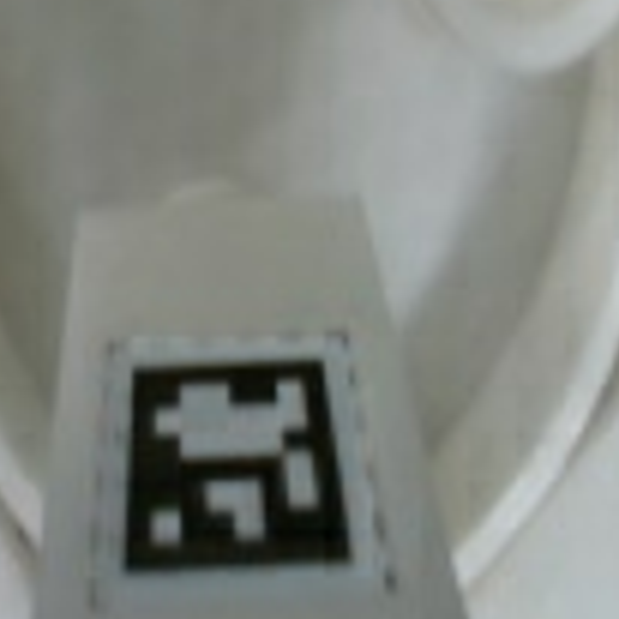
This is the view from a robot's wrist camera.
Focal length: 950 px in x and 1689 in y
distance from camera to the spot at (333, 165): 14.3 cm
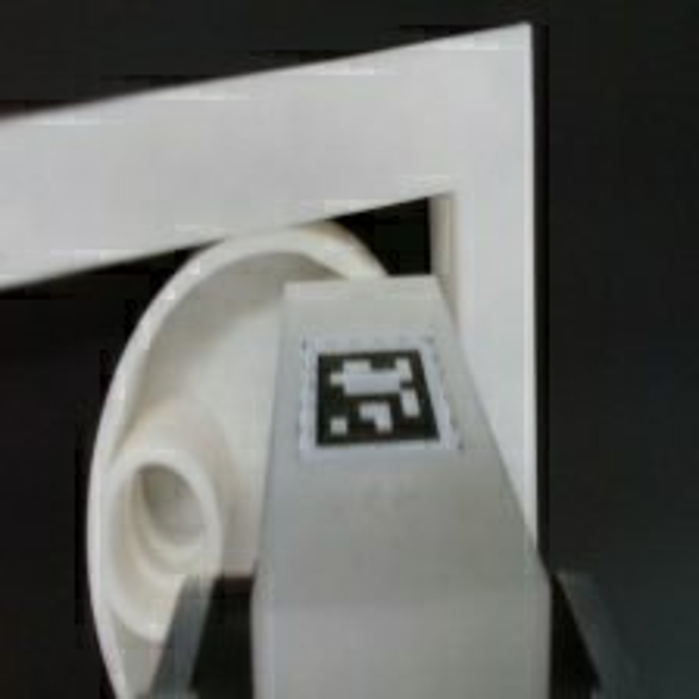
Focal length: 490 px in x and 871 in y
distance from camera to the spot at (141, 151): 11.5 cm
